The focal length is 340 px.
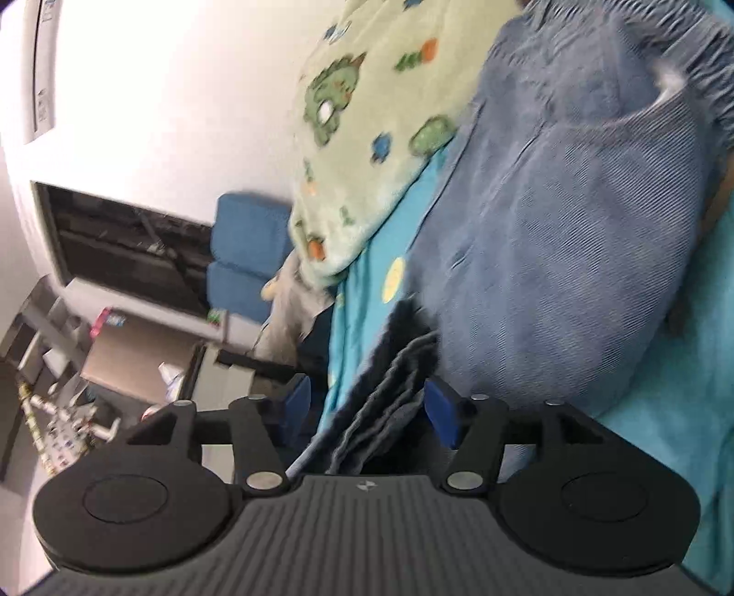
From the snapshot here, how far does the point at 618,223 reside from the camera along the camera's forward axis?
94 mm

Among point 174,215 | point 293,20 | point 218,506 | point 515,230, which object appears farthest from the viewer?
point 174,215

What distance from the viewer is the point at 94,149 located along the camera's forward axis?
1.040 m

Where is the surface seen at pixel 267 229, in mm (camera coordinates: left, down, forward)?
(398, -274, 1284)

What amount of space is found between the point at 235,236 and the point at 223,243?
80mm

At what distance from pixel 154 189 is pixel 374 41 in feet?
4.011

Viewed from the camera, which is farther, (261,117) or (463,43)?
(261,117)

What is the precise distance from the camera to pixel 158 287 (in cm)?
182.5

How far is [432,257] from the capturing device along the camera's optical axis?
250 mm

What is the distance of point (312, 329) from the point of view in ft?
3.589

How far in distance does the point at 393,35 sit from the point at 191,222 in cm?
130.2

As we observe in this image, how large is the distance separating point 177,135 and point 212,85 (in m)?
0.257

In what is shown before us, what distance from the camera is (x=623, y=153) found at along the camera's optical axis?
0.088 meters

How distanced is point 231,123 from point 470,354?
1221 mm

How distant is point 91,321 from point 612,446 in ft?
9.632

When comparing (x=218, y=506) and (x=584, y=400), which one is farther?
(x=584, y=400)

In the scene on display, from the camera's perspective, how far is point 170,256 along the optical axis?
1.629m

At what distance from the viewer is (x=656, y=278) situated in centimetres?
8.3

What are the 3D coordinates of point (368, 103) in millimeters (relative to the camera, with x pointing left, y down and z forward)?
(1, -305, 471)

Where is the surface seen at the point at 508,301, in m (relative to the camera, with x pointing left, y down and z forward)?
(-0.062, 0.001, 0.143)

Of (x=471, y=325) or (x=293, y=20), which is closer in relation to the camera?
(x=471, y=325)

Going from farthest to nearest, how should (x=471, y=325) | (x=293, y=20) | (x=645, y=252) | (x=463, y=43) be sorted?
(x=293, y=20) → (x=463, y=43) → (x=471, y=325) → (x=645, y=252)

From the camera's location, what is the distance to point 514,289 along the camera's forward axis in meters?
0.141
